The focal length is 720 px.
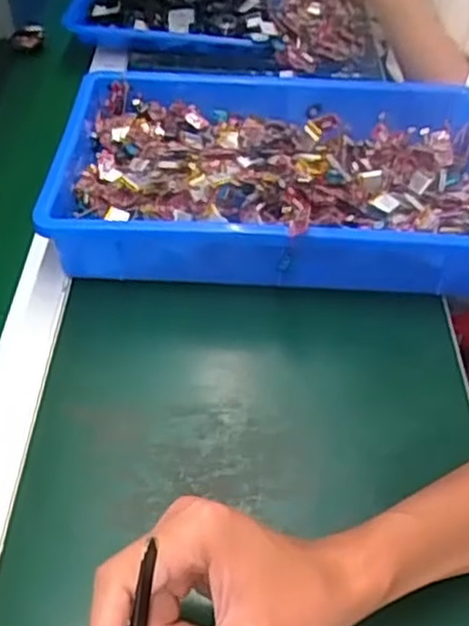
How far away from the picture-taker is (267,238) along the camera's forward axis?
530 millimetres

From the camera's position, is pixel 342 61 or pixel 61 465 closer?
pixel 61 465

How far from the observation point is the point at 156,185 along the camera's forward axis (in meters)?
0.576

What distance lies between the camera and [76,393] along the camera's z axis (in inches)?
19.18

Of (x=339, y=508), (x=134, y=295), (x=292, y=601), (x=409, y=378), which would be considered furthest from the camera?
(x=134, y=295)

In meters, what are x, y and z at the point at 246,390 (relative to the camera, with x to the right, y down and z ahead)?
(0.008, 0.055, 0.502)

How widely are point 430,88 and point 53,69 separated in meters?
0.448

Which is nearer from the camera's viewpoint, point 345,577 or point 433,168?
point 345,577

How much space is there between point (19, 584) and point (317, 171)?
1.274 ft

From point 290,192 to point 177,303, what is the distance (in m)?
0.124

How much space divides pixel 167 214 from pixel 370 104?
0.256 meters

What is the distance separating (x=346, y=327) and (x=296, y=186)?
4.58 inches

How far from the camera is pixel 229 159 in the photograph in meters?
0.604

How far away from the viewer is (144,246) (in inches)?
21.31

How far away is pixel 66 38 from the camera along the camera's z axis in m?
0.851

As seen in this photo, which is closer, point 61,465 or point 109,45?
point 61,465

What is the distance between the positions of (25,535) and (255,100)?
0.475 meters

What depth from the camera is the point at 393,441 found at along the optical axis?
47.7 centimetres

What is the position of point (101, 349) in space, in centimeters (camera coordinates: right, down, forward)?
(-9.8, 2.7, 52.5)

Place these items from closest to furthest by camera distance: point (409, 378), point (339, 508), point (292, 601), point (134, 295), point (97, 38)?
point (292, 601)
point (339, 508)
point (409, 378)
point (134, 295)
point (97, 38)

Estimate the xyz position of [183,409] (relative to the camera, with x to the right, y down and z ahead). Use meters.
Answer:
(-0.035, 0.066, 0.487)

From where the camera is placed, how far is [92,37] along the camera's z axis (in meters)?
0.830

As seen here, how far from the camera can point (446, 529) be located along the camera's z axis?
0.362m
